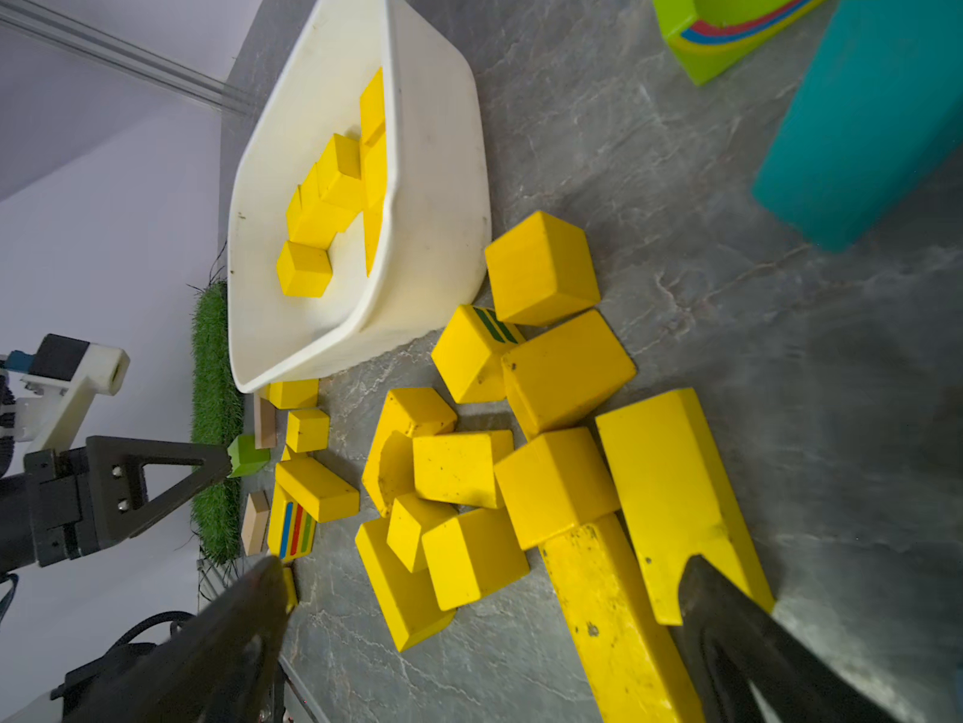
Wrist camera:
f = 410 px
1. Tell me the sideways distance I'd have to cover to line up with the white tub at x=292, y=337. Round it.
Left 16 centimeters
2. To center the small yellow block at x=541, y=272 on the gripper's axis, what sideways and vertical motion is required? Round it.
Right 2 centimeters and up 5 centimeters
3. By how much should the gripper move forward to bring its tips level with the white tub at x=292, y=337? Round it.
Approx. 25 centimeters
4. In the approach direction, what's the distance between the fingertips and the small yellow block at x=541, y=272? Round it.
Approx. 7 centimeters
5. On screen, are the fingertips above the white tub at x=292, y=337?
No
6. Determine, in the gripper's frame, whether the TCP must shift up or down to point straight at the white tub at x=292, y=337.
Down
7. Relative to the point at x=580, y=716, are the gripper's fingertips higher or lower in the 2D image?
Higher
